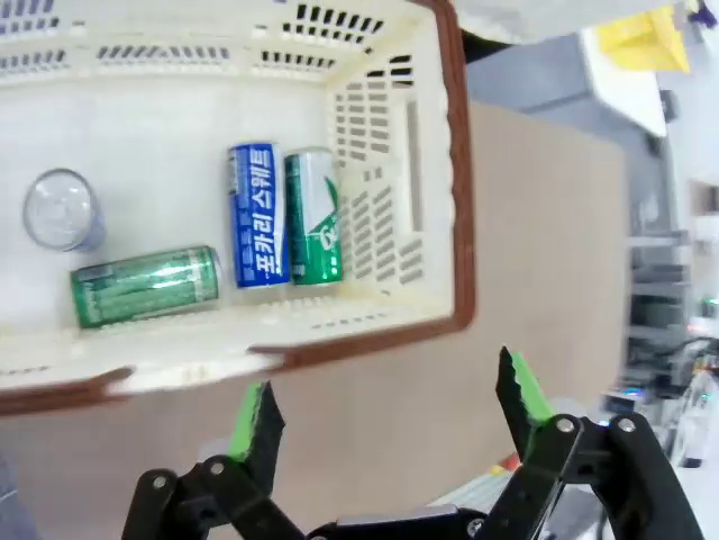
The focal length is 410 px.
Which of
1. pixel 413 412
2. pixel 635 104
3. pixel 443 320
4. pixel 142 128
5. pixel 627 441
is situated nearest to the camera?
pixel 627 441

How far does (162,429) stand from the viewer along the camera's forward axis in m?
0.357

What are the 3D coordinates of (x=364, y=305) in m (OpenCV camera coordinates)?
(0.004, 0.024, 0.347)

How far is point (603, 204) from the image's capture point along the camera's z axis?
0.788m

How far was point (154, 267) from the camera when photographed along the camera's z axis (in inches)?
12.24

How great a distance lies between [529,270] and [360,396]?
0.361m

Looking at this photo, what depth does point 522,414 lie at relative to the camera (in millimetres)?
110

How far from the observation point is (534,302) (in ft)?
2.142

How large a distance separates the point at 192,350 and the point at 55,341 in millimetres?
170

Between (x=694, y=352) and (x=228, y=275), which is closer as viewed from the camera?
(x=228, y=275)

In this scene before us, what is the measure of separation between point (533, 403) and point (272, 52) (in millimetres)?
347

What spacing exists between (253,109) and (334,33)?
5.17 inches

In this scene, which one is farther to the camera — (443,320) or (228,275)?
(228,275)

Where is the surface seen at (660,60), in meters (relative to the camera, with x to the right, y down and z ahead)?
(0.783, -0.565, 0.743)

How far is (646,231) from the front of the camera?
10.527 feet

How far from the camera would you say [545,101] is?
210.4cm

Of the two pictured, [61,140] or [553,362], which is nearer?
[61,140]

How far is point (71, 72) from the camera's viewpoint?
0.878ft

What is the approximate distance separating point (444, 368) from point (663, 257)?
143.96 inches

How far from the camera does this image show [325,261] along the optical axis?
0.391m

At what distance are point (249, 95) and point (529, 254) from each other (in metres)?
0.495

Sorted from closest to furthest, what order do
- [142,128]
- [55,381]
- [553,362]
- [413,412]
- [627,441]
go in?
[627,441] → [55,381] → [142,128] → [413,412] → [553,362]

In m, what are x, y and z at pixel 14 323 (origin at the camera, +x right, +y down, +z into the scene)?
(-0.320, 0.043, 0.277)
